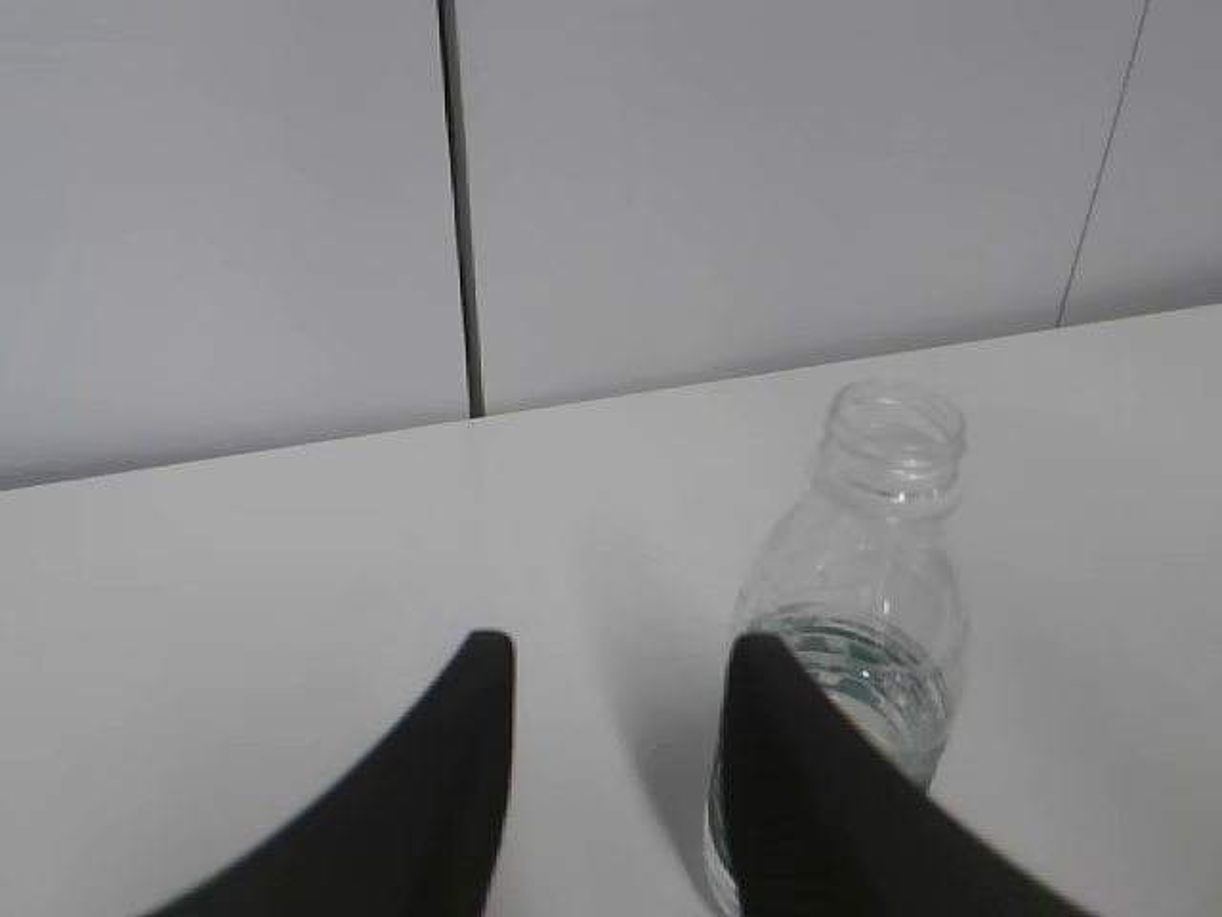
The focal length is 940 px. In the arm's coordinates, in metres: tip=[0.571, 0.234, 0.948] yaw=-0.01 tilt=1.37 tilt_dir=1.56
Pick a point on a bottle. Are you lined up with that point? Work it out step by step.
Bottle: pixel (850, 595)
Spot straight below the gripper: below the picture
Gap right in the picture ≈ 0.051 m
Gap up in the picture ≈ 0.078 m
Picture right, in the arm's axes = (cos(yaw), sin(yaw)) = (cos(-0.01), sin(-0.01)) = (1.000, -0.010)
Picture up, in the arm's axes = (-sin(yaw), cos(yaw)) = (0.010, 1.000)
Move = gap right × picture right + gap up × picture up = 0.051 × (1.000, -0.010) + 0.078 × (0.010, 1.000) = (0.052, 0.077) m
Target = tip + move = (0.571, 0.234) + (0.052, 0.077) = (0.623, 0.311) m
Distance to move = √(0.052² + 0.077²) = 0.093 m
Lined up (within 0.02 m)? 0.093 ≥ 0.02, so no
